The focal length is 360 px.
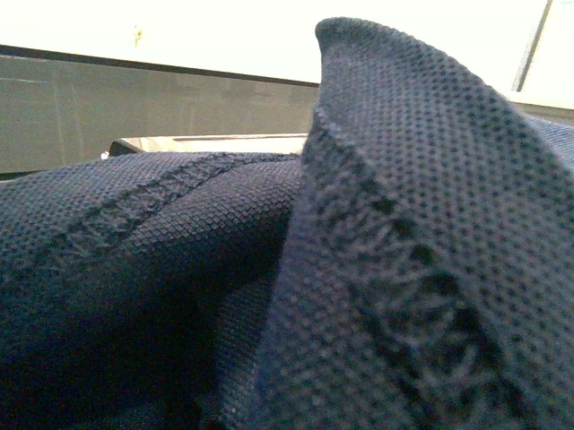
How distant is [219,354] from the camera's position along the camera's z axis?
6.9cm

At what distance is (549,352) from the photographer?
46 millimetres

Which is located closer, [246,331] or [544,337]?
[544,337]

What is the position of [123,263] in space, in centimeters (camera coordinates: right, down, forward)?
(-2.7, 0.7, 5.8)

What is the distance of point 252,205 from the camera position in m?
0.062

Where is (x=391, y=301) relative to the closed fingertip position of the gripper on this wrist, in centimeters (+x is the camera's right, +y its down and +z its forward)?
(0.7, -1.1, -4.9)

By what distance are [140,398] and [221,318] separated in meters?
0.029

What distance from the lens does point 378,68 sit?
6.2 cm

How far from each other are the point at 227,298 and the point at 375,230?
0.106 ft

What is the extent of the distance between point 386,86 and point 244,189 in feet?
0.099

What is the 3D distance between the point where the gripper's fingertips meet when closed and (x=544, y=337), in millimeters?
60

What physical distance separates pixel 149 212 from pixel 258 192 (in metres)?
0.019

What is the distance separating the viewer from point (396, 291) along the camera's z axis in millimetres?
51

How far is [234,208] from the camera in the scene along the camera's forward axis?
6.1cm

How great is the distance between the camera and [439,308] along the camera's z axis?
0.050 m

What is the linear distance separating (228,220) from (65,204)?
2.7cm

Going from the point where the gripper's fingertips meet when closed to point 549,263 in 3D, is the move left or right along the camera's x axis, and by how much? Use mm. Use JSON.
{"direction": "right", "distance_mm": 29}

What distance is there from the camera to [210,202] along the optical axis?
6.2 centimetres

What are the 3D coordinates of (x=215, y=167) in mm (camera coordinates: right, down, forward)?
(-13, -10, 67)

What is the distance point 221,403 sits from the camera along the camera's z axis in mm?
68

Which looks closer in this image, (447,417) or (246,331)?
(447,417)

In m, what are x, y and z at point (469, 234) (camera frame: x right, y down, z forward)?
(0.026, 0.002, 0.052)

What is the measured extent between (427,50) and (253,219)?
4.1 centimetres
